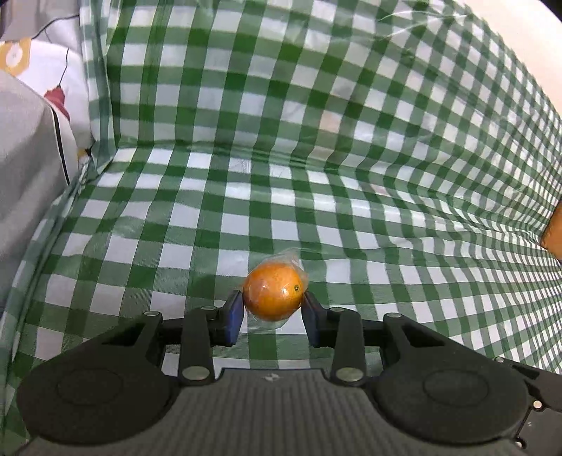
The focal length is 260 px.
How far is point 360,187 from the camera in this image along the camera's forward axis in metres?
0.420

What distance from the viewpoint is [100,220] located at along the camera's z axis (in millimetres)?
256

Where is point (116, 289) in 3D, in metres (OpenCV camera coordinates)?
(-0.153, 0.054, 0.214)

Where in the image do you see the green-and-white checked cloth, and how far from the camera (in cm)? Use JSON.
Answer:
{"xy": [246, 218], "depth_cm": 32.2}

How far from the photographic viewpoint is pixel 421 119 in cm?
37.5

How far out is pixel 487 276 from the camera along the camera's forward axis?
0.379 m

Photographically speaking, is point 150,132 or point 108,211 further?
point 150,132

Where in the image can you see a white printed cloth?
[53, 70]

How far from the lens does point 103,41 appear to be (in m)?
0.215

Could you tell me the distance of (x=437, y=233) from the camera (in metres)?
0.404

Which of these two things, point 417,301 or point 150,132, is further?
point 150,132

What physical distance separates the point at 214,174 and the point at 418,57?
15.01 inches

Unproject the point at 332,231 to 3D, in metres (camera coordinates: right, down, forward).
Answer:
(0.078, -0.003, 0.345)

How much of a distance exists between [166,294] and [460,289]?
1.379ft

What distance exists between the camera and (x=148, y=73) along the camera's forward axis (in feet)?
0.901

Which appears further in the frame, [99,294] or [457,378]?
[99,294]

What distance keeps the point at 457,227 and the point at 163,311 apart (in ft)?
1.711

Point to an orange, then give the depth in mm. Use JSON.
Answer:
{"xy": [273, 296], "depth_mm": 138}

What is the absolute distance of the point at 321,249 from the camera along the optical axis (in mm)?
318

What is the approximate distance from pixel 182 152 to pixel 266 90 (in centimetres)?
15.6
